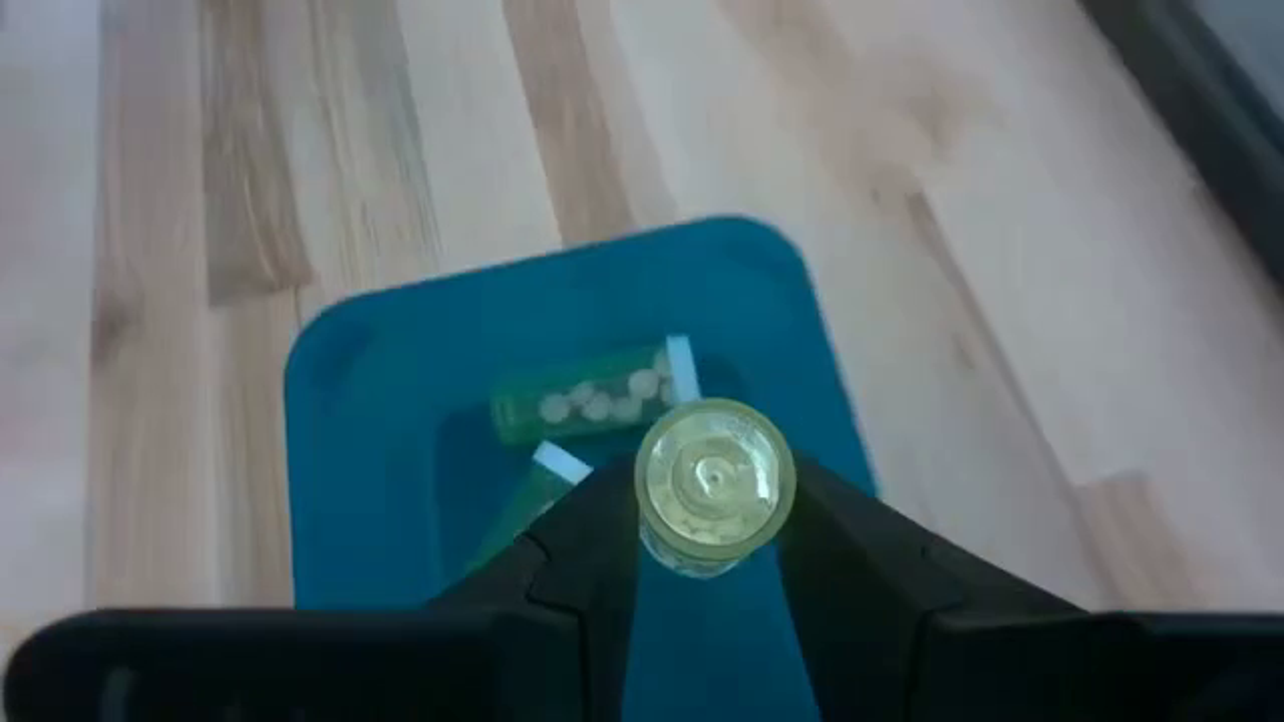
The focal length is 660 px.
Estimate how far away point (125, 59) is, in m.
0.28
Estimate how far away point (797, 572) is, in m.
0.09
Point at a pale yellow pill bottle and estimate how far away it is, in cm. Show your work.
Location: (715, 484)
Opposite edges: (701, 399), (730, 567)
Size in the image = √((730 − 701)² + (567 − 399)²) = 170 px
True size ≈ 2.4 cm
Distance = focal length × true size / size in the image = 660 × 2.4 / 170 = 9.3 cm
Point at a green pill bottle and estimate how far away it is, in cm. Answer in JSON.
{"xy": [582, 414], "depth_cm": 19.9}
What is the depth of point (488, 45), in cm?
27.3
